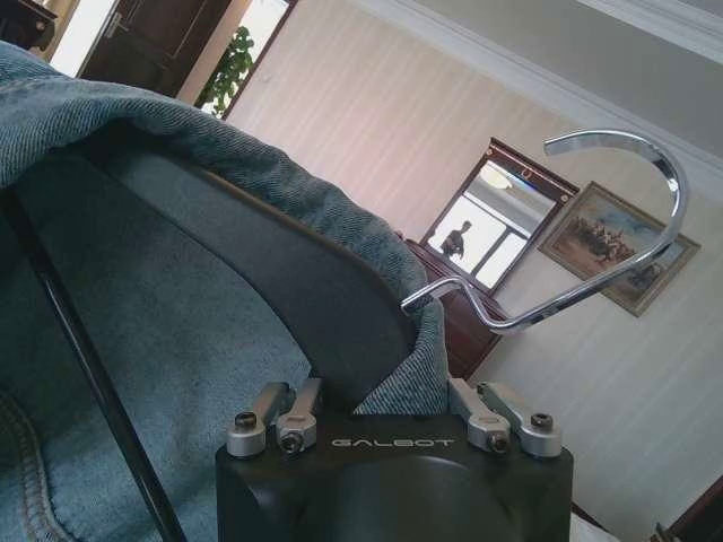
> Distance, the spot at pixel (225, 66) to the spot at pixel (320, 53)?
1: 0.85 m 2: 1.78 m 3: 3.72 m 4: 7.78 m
2
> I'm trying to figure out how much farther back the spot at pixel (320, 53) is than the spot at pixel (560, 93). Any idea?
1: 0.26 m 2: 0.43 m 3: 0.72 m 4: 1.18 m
3
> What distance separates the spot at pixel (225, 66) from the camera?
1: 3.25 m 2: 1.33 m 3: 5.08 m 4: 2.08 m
3
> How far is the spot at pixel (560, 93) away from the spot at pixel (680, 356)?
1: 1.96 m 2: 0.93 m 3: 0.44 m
1
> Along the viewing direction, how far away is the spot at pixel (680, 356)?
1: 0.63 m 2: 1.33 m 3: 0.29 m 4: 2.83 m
4
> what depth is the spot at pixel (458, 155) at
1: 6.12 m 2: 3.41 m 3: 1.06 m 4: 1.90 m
2
